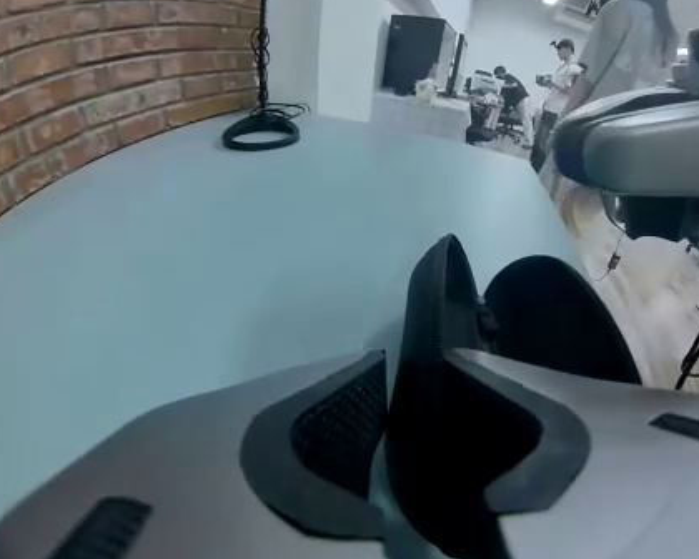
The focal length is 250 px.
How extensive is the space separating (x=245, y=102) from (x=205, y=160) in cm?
45.1

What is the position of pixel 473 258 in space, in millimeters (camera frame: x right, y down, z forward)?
(110, -16, 206)

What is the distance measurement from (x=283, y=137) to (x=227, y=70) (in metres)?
0.36

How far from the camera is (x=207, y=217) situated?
25.2cm

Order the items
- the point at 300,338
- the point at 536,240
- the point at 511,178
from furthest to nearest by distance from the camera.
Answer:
1. the point at 511,178
2. the point at 536,240
3. the point at 300,338

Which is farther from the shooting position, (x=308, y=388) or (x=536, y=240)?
(x=536, y=240)

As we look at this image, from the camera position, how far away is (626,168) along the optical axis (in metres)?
0.04

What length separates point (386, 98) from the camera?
1.13 m

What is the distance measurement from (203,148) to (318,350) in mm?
437

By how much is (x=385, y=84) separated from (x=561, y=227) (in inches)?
62.79

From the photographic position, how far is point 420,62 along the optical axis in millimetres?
1101

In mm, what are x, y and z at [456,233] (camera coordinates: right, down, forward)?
(107, -44, 234)

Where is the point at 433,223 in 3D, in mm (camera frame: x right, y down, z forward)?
(87, -57, 246)

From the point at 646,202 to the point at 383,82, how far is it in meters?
1.74

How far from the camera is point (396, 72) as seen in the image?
121.4 centimetres

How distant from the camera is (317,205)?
270 millimetres

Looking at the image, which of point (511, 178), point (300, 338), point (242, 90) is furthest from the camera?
point (242, 90)

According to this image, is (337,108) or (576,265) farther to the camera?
(337,108)

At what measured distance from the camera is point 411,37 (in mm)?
1030

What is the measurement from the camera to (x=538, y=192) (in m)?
0.32

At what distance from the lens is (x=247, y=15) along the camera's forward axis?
0.47 metres

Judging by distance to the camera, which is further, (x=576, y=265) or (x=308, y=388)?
(x=576, y=265)

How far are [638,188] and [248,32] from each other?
35.41 inches
